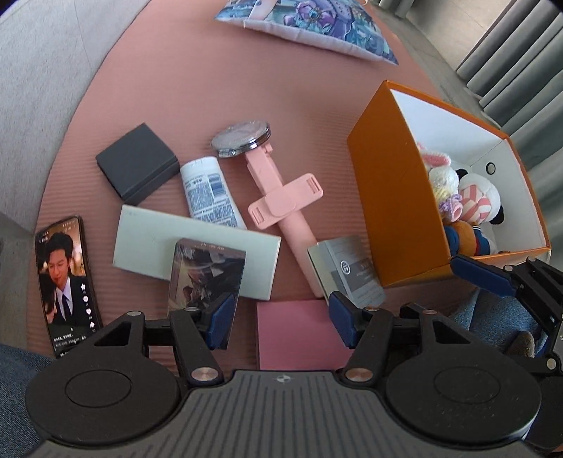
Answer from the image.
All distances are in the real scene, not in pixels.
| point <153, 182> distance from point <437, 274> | 0.32 m. |
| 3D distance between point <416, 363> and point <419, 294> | 0.28 m. |
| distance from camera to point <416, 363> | 0.06 m. |
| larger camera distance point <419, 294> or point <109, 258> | Point <419, 294>. |
